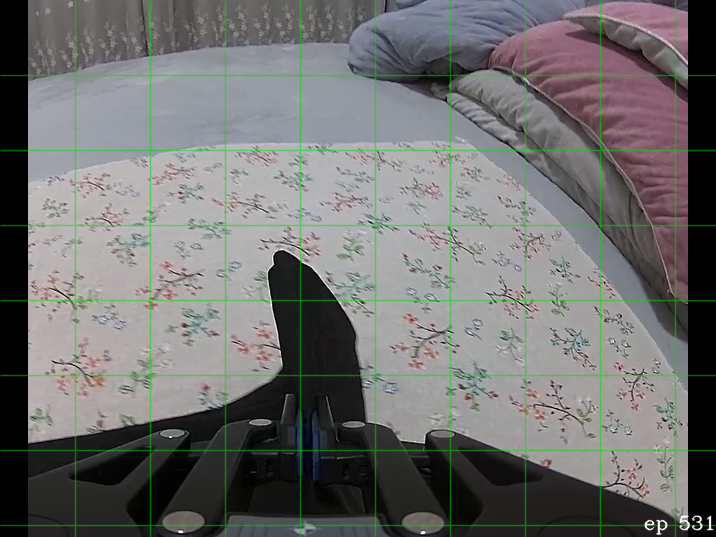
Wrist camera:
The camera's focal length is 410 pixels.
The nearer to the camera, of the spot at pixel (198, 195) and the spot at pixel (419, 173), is the spot at pixel (198, 195).
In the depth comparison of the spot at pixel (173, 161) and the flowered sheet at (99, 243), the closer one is the flowered sheet at (99, 243).
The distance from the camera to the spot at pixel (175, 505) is 5.6 cm.
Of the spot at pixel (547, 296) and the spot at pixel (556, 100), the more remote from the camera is the spot at pixel (556, 100).
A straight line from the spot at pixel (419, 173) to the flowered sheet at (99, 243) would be 37.3 cm long.
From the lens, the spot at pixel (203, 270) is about 31.5 cm away.
